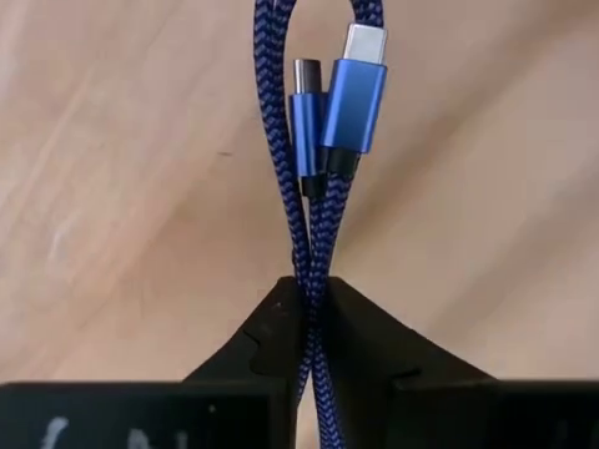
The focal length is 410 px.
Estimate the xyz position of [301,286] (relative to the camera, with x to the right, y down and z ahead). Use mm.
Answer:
(0, 15, 96)

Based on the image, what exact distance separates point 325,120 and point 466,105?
0.068 m

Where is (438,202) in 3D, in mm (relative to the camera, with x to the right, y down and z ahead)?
(47, -7, 143)

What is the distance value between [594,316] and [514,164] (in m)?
0.069

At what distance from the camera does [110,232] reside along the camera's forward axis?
5.58 inches

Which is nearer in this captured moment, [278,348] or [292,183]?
[278,348]

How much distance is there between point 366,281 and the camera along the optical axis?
0.494 ft

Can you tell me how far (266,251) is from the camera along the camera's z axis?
14.6 cm

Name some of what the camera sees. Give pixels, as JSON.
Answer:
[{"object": "purple-blue braided USB-C cable", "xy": [305, 149]}]

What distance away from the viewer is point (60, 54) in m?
0.124

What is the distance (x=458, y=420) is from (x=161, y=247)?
0.123m

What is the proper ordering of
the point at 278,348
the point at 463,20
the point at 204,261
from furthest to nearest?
the point at 204,261 > the point at 463,20 > the point at 278,348

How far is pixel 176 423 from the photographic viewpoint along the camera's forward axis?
3.5 cm

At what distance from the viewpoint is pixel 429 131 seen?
0.135m

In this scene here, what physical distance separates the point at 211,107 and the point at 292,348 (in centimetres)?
9.0

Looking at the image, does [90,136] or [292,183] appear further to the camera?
[90,136]

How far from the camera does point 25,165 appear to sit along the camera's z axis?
0.133m

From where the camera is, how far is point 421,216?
0.144 meters
